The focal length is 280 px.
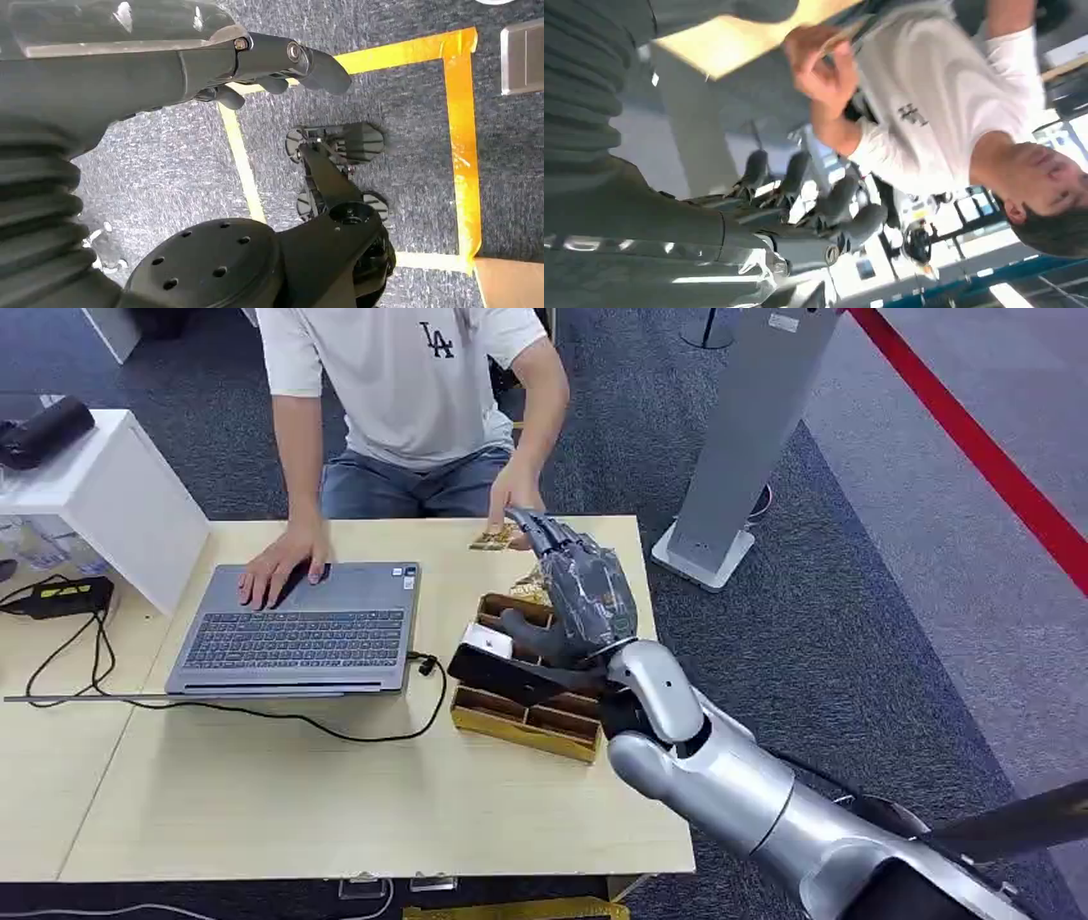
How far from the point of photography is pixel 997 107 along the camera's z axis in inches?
21.93

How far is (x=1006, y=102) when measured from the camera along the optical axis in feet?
1.837
